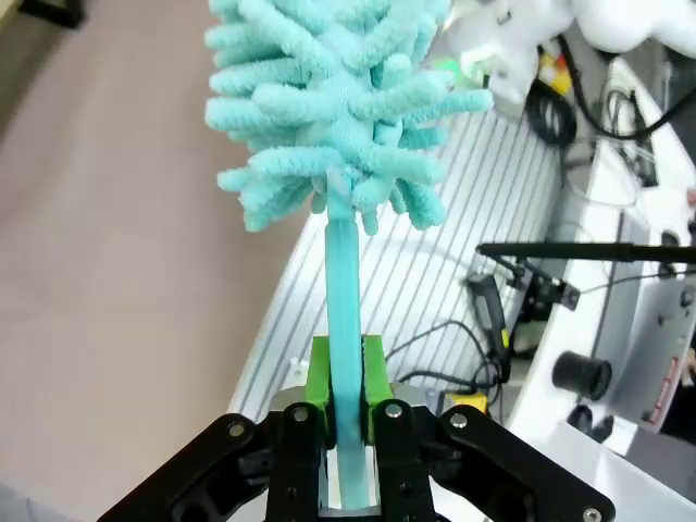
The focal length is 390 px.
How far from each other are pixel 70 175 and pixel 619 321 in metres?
1.037

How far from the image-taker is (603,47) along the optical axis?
0.424 meters

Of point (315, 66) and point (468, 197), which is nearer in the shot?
point (315, 66)

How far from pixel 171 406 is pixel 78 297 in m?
0.172

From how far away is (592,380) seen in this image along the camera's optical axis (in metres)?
0.620

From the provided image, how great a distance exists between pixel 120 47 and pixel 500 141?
697mm

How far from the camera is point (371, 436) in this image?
0.111 metres

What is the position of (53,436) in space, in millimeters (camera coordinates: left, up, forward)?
(380, -219, 373)

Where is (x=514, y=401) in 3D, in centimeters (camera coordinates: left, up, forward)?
(-32.9, -26.6, 70.0)

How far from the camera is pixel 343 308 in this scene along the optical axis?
118 mm

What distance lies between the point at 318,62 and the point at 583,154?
90.2cm

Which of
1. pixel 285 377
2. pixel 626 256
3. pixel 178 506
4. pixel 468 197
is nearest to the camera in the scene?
pixel 178 506

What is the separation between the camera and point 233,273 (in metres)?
0.448

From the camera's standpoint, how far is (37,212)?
358mm

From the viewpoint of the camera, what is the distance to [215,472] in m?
0.088

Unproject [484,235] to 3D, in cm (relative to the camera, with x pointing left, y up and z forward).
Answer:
(-26.5, 6.1, 73.6)

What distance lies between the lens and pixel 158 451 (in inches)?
16.72

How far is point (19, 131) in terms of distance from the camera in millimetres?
338

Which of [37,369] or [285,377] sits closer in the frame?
[37,369]

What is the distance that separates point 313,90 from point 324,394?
0.090 m

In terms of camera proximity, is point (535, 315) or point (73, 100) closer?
point (73, 100)

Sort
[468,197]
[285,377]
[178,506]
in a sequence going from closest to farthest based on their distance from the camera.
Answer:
[178,506]
[285,377]
[468,197]

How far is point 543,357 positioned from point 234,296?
1.899ft
